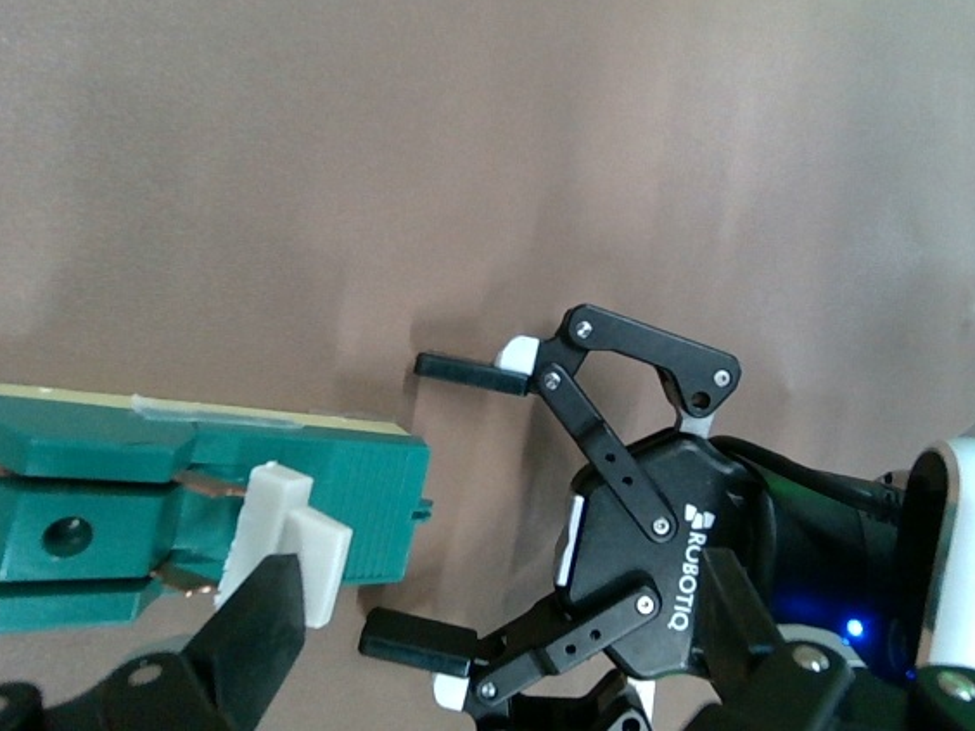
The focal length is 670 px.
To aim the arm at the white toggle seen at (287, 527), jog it 1.9in to the left and 0.6in up.
